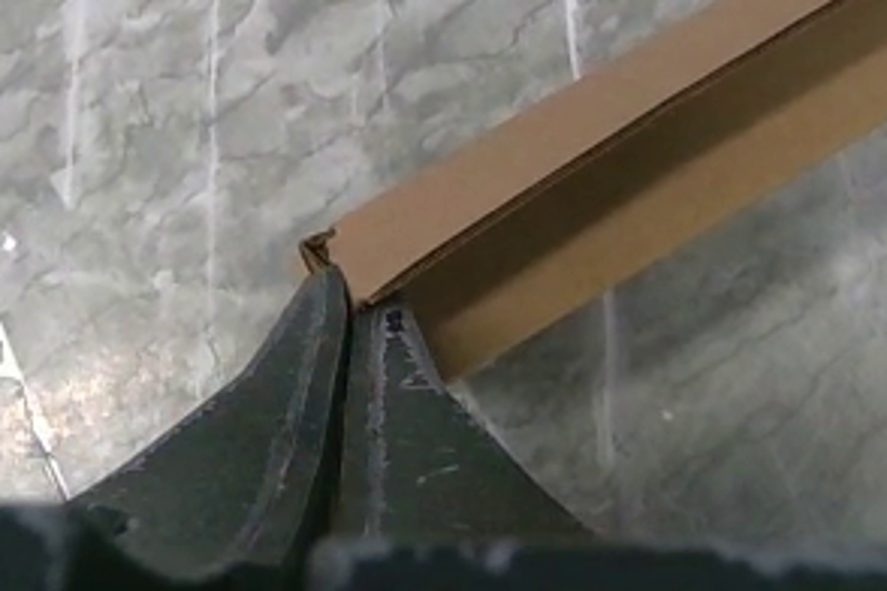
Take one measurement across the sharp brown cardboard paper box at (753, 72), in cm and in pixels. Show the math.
Real size ≈ 2.6 cm
Endpoints: (714, 4), (808, 165)
Apparent size = √((808 - 714)² + (165 - 4)²) = 186 px
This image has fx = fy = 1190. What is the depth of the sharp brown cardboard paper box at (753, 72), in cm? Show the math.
Distance = focal length · real size / apparent size = 1190 · 2.6 / 186 = 16.6 cm
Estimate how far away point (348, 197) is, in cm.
24.1
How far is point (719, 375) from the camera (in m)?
0.236
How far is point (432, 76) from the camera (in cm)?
24.8
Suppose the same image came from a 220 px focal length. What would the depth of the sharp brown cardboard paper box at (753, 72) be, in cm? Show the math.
Distance = focal length · real size / apparent size = 220 · 2.6 / 186 = 3.1 cm
